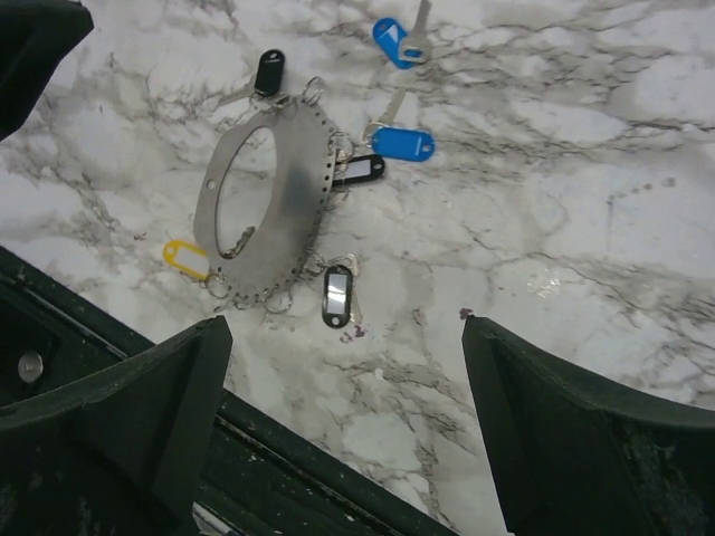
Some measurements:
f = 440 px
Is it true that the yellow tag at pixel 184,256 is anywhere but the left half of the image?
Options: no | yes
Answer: no
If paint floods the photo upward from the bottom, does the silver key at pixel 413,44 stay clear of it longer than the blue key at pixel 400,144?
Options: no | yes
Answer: yes
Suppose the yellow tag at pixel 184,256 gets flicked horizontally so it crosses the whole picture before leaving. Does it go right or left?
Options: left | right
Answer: right
